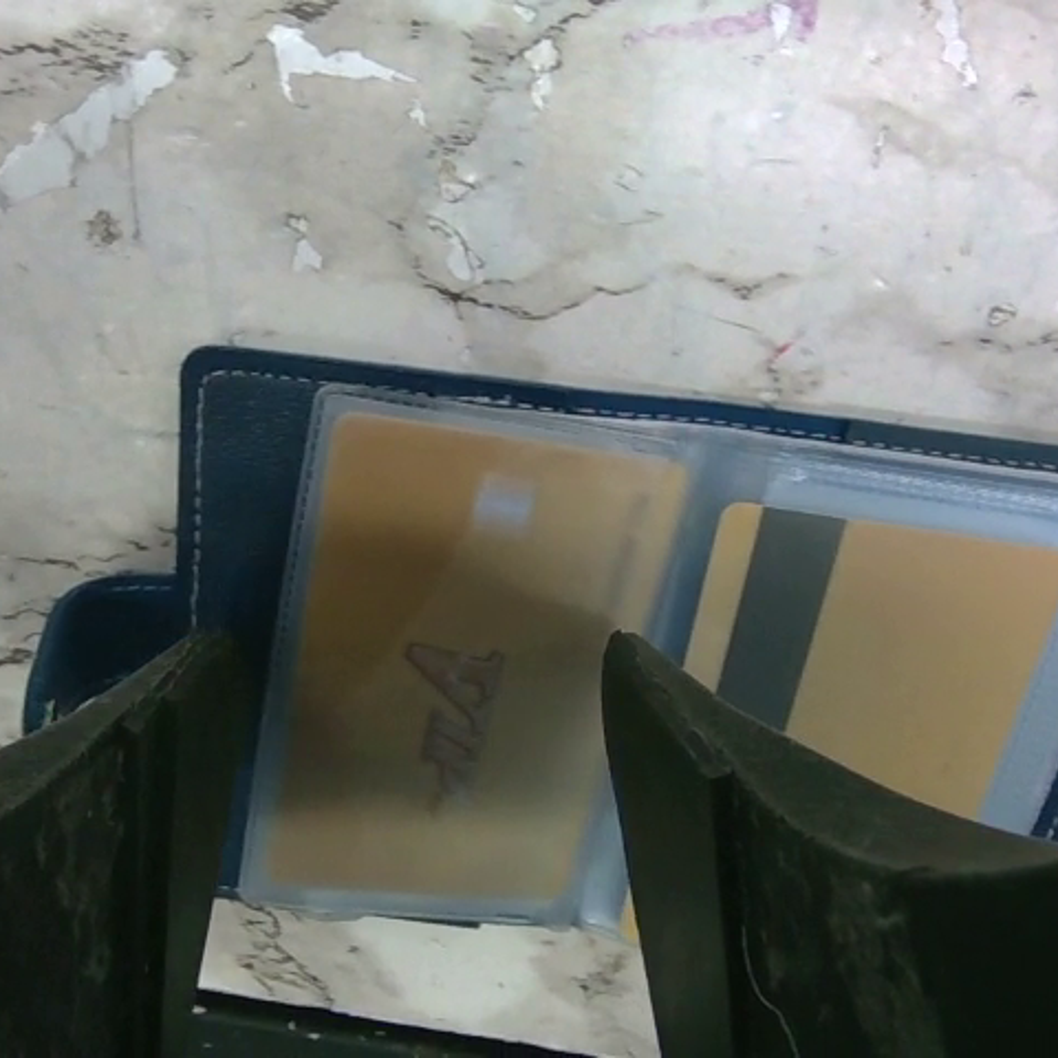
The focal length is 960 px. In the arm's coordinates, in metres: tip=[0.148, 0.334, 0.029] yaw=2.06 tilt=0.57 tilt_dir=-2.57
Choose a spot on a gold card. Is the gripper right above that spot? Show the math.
Gold card: at (490, 534)
Where the gripper would land: (423, 639)
Gap right in the picture ≈ 0.011 m
Gap up in the picture ≈ 0.017 m
Picture right, in the arm's axes = (cos(yaw), sin(yaw)) = (cos(2.06), sin(2.06)) = (-0.470, 0.883)
Picture up, in the arm's axes = (-sin(yaw), cos(yaw)) = (-0.883, -0.470)
Move = gap right · picture right + gap up · picture up = 0.011 · (-0.470, 0.883) + 0.017 · (-0.883, -0.470) = (-0.020, 0.002) m
New position = tip + move = (0.148, 0.334) + (-0.020, 0.002) = (0.128, 0.336) m
Distance to move = √((-0.020)² + 0.002²) = 0.02010 m
Lined up (within 0.02 m)? 0.02010 ≥ 0.02, so no
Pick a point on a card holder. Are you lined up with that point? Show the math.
Card holder: at (250, 391)
Where the gripper would land: (423, 639)
Gap right in the picture ≈ -0.025 m
Gap up in the picture ≈ 0.040 m
Picture right, in the arm's axes = (cos(yaw), sin(yaw)) = (cos(2.06), sin(2.06)) = (-0.470, 0.883)
Picture up, in the arm's axes = (-sin(yaw), cos(yaw)) = (-0.883, -0.470)
Move = gap right · picture right + gap up · picture up = -0.025 · (-0.470, 0.883) + 0.040 · (-0.883, -0.470) = (-0.024, -0.041) m
New position = tip + move = (0.148, 0.334) + (-0.024, -0.041) = (0.124, 0.293) m
Distance to move = √((-0.024)² + (-0.041)²) = 0.048 m
Lined up (within 0.02 m)? 0.048 ≥ 0.02, so no
